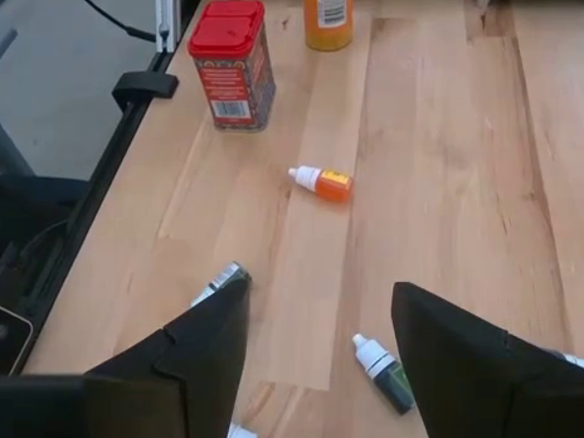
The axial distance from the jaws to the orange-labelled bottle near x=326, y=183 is 19.2 centimetres.
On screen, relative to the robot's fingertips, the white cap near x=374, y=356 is lower.
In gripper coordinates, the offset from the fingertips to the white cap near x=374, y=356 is 3.6 centimetres right, 9.5 centimetres down and 9.4 centimetres forward.
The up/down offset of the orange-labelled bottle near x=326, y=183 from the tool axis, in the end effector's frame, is 2.0 centimetres down.
